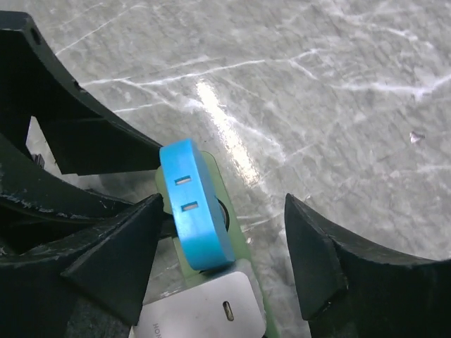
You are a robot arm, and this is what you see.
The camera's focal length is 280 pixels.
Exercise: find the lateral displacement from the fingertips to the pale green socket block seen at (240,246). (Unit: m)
0.012m to the right.
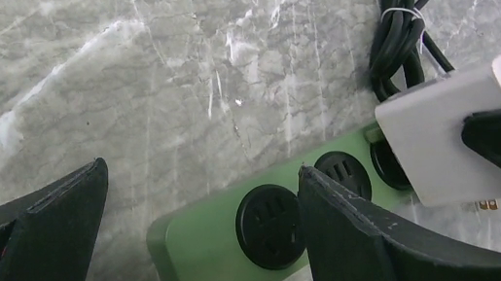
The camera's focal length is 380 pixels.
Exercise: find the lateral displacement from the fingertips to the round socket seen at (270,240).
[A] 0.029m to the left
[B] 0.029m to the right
[B] 0.029m to the right
